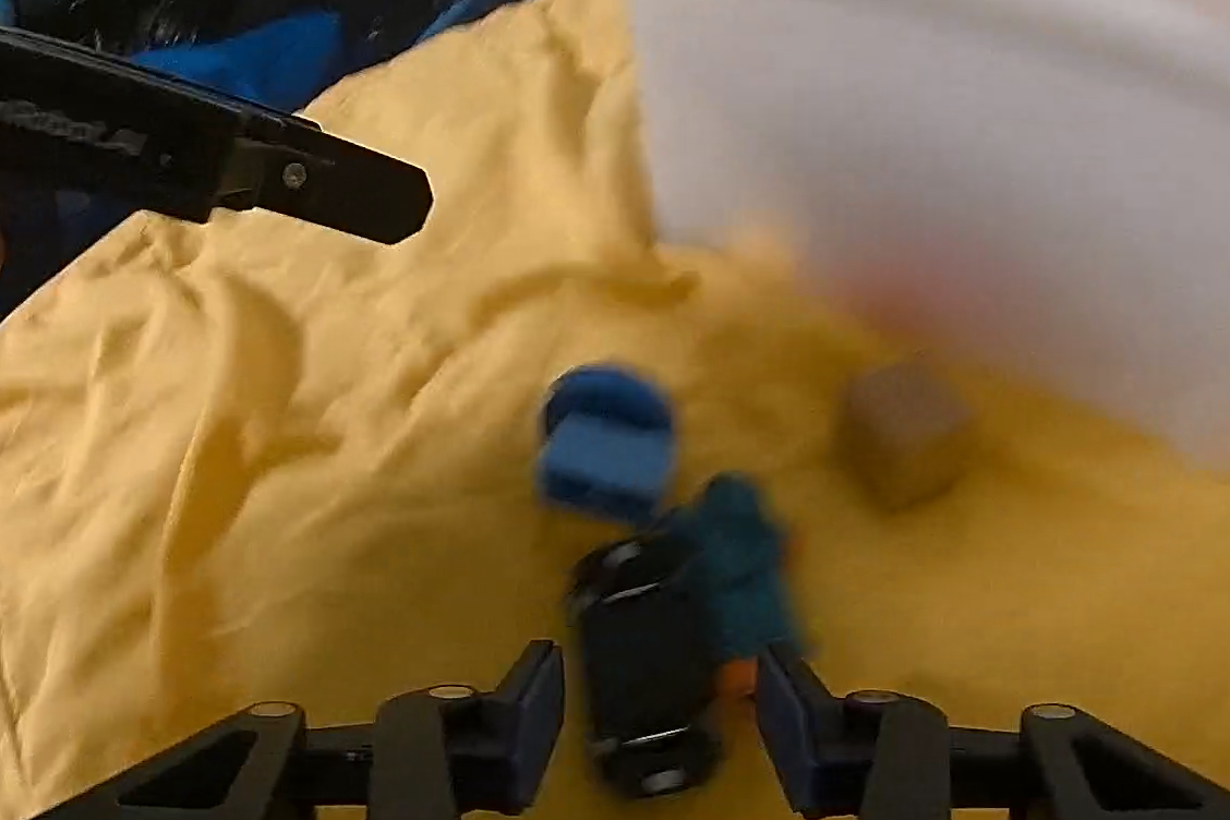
- To swap the tan cube at (906, 436) and the blue block at (606, 447), which way should someone at the camera slide the blue block at (606, 447), right or left?
- right
- Tap the tan cube at (906, 436) on its right side, camera view. Does the tan cube at (906, 436) end up farther or closer, relative to the blue block at (606, 447)?
- closer
